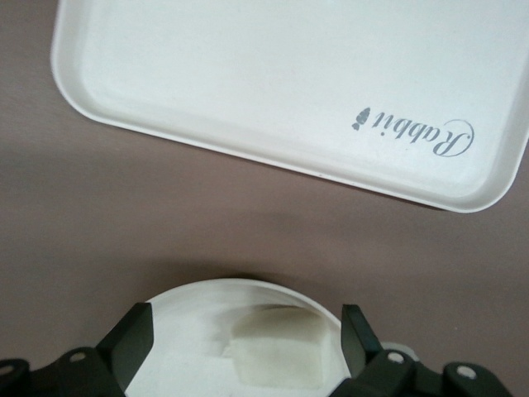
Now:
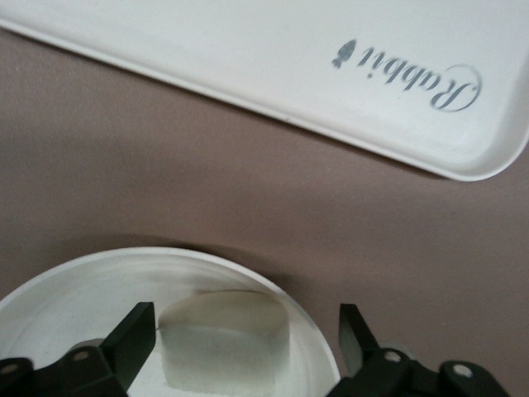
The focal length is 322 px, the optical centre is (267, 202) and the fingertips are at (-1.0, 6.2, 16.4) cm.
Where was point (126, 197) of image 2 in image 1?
[196, 239]
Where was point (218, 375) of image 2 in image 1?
[279, 373]
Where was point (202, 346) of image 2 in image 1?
[266, 352]
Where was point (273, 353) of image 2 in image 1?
[319, 355]
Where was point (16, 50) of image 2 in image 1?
[117, 138]
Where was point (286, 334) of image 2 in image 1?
[327, 340]
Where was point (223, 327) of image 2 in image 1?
[281, 337]
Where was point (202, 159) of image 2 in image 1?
[253, 207]
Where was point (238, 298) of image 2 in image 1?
[289, 313]
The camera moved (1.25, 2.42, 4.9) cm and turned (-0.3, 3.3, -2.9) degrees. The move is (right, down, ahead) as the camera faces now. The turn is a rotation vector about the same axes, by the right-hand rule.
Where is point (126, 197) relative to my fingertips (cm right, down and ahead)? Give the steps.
Match in image 1: (196, 239)
Lens distortion: small
Without the rotation = (196, 239) rotated by (0.3, -3.3, 2.9) degrees = (175, 234)
Disparity in x = 175 - 126 = 49 px
Pixels from centre = 175 - 267 = -92 px
Depth = (focal length · move right - pixels from centre · move ahead) / disparity = (322 · 1.25 - (-92) · 4.9) / 49 = (402.5 - (-450.8)) / 49 = 853.3 / 49 = 17.4 cm
Right of the camera = (x - centre x) · depth / focal length = (126 - 267) · 17.4 / 322 = -7.6 cm
Down from the camera = (y - centre y) · depth / focal length = (197 - 202) · 17.4 / 322 = -0.3 cm
Offset = (right, down, depth) - fingertips = (-7.6, -0.3, 17.4) - (-1.0, 6.2, 16.4) = (-6.6, -6.5, 1.0) cm
Would closing now pinch that exact spot? no
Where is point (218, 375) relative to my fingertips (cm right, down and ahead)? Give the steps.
Match in image 1: (279, 373)
Lens distortion: small
Without the rotation = (279, 373) rotated by (0.3, -3.3, 2.9) degrees = (252, 371)
Disparity in x = 252 - 218 = 34 px
Pixels from centre = 252 - 267 = -15 px
Depth = (focal length · move right - pixels from centre · move ahead) / disparity = (322 · 1.25 - (-15) · 4.9) / 34 = (402.5 - (-73.5)) / 34 = 476 / 34 = 14.0 cm
Right of the camera = (x - centre x) · depth / focal length = (218 - 267) · 14.0 / 322 = -2.1 cm
Down from the camera = (y - centre y) · depth / focal length = (375 - 202) · 14.0 / 322 = 7.5 cm
Offset = (right, down, depth) - fingertips = (-2.1, 7.5, 14.0) - (-1.0, 6.2, 16.4) = (-1.1, 1.3, -2.4) cm
Would closing now pinch that exact spot? maybe
